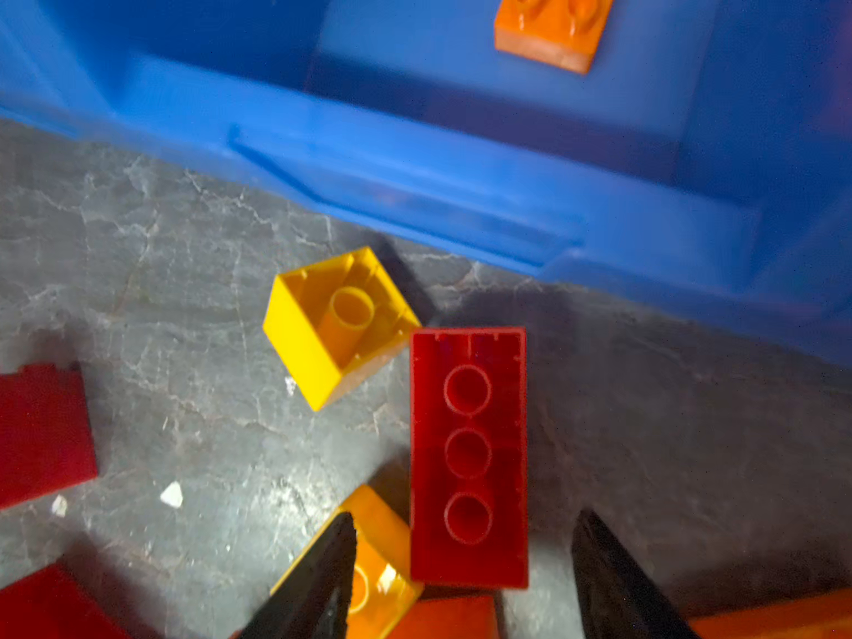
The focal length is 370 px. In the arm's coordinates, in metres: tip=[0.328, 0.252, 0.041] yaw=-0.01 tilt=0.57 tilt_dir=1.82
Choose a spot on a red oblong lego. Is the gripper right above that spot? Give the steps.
Red oblong lego: at (468, 364)
Going straight down, the gripper lands at: (459, 526)
Error right in the picture ≈ 0.003 m
Error up in the picture ≈ 0.040 m
Picture right, in the arm's axes = (cos(yaw), sin(yaw)) = (cos(-0.01), sin(-0.01)) = (1.000, -0.010)
Picture up, in the arm's axes = (-sin(yaw), cos(yaw)) = (0.010, 1.000)
Move = error right * picture right + error up * picture up = 0.003 * (1.000, -0.010) + 0.040 * (0.010, 1.000) = (0.003, 0.040) m
Target = tip + move = (0.328, 0.252) + (0.003, 0.040) = (0.331, 0.292) m
Length of the move = sqrt(0.003^2 + 0.040^2) = 0.040 m
Lined up (within 0.02 m)? 0.040 >= 0.02, so no
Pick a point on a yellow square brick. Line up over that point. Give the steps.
Yellow square brick: at (338, 324)
Going straight down, the gripper lands at: (459, 526)
Error right in the picture ≈ -0.034 m
Error up in the picture ≈ 0.051 m
Picture right, in the arm's axes = (cos(yaw), sin(yaw)) = (cos(-0.01), sin(-0.01)) = (1.000, -0.010)
Picture up, in the arm's axes = (-sin(yaw), cos(yaw)) = (0.010, 1.000)
Move = error right * picture right + error up * picture up = -0.034 * (1.000, -0.010) + 0.051 * (0.010, 1.000) = (-0.033, 0.051) m
Target = tip + move = (0.328, 0.252) + (-0.033, 0.051) = (0.295, 0.303) m
Length of the move = sqrt((-0.033)^2 + 0.051^2) = 0.061 m
Lined up to begin with (within 0.02 m)? 0.061 >= 0.02, so no
